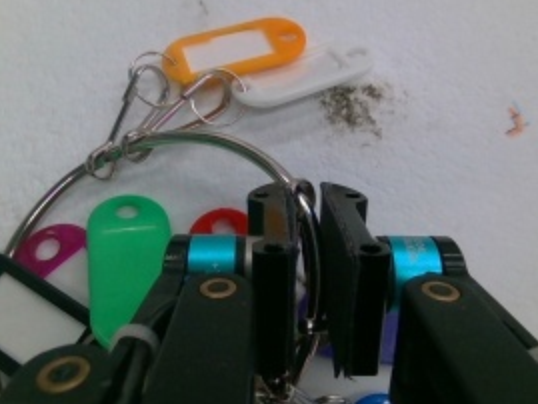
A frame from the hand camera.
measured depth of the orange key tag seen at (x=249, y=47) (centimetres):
13.6
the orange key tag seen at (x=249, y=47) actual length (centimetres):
4.7
